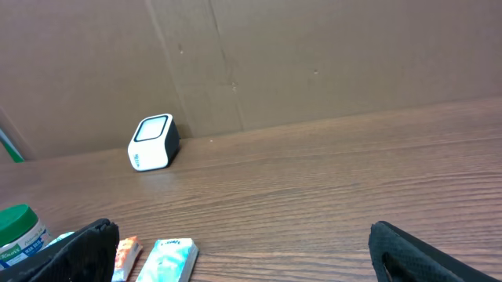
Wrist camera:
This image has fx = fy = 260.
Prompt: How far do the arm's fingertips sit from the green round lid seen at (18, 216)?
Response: 357mm.

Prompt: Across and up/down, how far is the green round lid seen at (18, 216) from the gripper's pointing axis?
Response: Left: 282mm, then down: 142mm.

